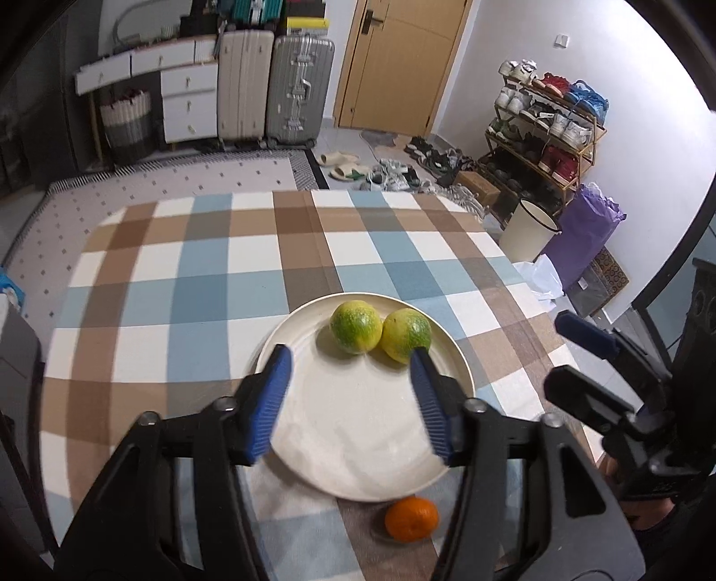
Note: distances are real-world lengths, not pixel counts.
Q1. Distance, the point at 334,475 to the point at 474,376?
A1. 19 cm

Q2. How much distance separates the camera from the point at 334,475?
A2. 18 cm

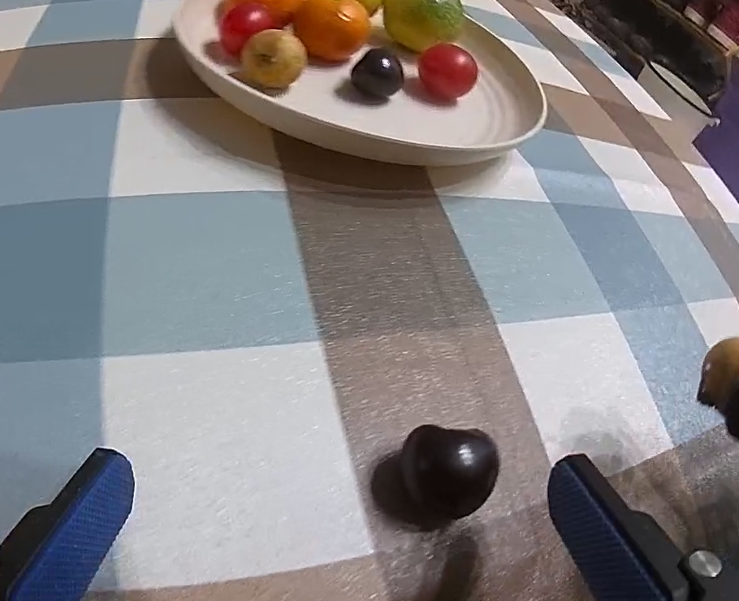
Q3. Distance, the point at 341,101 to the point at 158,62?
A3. 10 cm

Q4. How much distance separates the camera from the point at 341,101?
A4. 23 cm

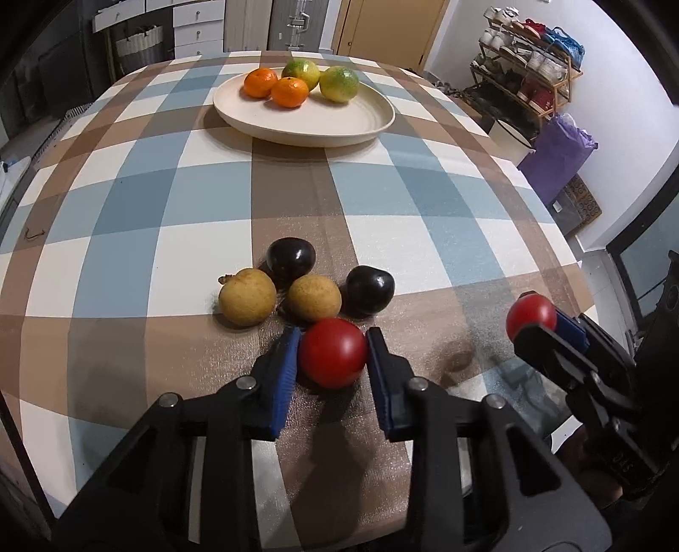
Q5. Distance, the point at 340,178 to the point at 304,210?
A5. 5 cm

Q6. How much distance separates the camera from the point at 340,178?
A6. 21 cm

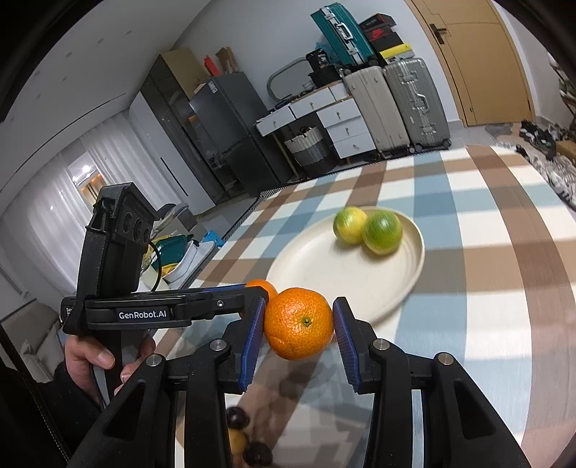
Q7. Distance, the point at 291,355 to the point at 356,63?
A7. 192 cm

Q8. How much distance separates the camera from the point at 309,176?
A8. 215 cm

